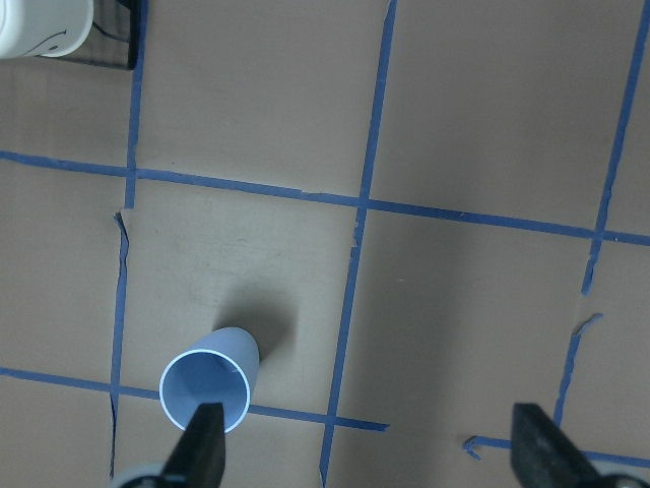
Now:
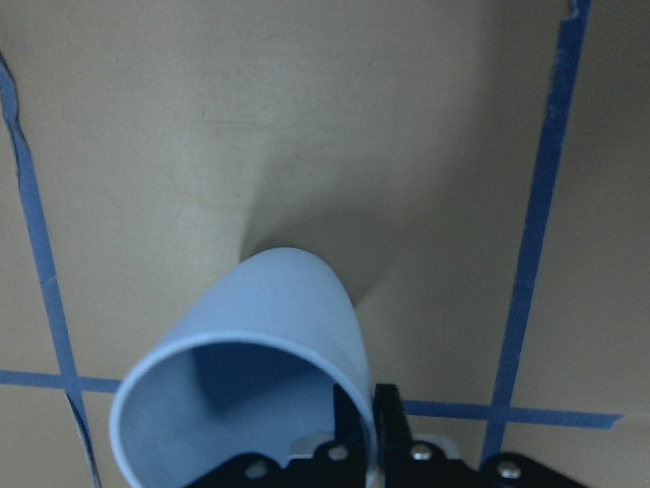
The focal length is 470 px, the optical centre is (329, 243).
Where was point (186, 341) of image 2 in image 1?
[195, 350]
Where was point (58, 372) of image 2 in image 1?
[109, 382]
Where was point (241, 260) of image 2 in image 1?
[213, 330]
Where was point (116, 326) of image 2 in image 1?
[146, 359]
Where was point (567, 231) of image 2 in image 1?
[358, 330]
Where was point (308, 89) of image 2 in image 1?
[253, 261]
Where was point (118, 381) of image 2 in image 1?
[140, 389]
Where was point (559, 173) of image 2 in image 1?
[353, 305]
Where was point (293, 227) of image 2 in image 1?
[240, 317]
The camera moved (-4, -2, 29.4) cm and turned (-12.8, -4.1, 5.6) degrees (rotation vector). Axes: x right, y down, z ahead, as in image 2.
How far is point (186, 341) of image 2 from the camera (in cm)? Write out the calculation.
Match in image 1: (195, 350)
Lens distortion: small
Without the rotation = (195, 350) rotated by (12.8, 4.1, -5.6) degrees = (239, 253)
Parallax in y = 253 - 341 = -88 px
Pixels from centre = 253 - 243 = 10 px
Depth = (focal length * move down - pixels from centre * move ahead) / parallax = (470 * (-2) - 10 * 29.4) / (-88) = (-940 - 294) / (-88) = -1234 / (-88) = 14.0 cm
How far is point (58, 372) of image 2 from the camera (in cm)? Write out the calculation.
Match in image 1: (109, 382)
Lens distortion: small
Without the rotation = (109, 382) rotated by (12.8, 4.1, -5.6) degrees = (166, 288)
Parallax in x = 166 - 58 = 108 px
Pixels from centre = 166 - 329 = -163 px
Depth = (focal length * move right - pixels from centre * move ahead) / parallax = (470 * (-4) - (-163) * 29.4) / 108 = (-1880 - (-4792.2)) / 108 = 2912.2 / 108 = 27.0 cm
